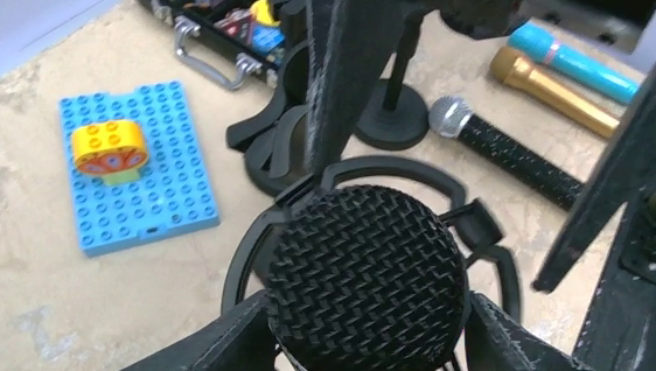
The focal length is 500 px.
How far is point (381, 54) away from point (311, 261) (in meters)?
0.09

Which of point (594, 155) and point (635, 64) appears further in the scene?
point (635, 64)

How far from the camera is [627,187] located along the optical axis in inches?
4.80

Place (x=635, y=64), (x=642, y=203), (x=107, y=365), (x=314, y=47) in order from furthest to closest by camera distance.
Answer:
(x=635, y=64) > (x=642, y=203) > (x=107, y=365) > (x=314, y=47)

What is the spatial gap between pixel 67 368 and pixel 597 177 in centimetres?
47.3

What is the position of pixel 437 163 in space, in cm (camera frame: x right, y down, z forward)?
(13.5, -2.6, 60.9)

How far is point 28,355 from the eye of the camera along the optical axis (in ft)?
1.52

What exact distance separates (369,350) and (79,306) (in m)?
0.45

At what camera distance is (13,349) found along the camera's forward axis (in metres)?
0.47

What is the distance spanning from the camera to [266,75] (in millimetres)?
633

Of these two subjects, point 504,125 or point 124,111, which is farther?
point 504,125

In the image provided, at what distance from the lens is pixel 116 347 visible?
1.539 ft

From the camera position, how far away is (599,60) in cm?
74.4

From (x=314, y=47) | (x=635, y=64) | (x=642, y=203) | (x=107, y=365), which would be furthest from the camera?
(x=635, y=64)

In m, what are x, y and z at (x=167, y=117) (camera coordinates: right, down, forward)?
(-0.175, -0.074, 0.592)

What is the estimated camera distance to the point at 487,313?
0.11 meters

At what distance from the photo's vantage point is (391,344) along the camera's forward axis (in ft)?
0.38

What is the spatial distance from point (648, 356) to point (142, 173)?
566 mm

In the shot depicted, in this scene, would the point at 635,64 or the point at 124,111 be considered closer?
the point at 124,111

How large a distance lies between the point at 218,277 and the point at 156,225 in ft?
0.26

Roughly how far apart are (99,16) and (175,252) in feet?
1.18

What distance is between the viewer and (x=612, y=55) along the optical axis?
76.3 centimetres

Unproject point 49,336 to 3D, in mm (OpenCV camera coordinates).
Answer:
(-245, 135, 472)
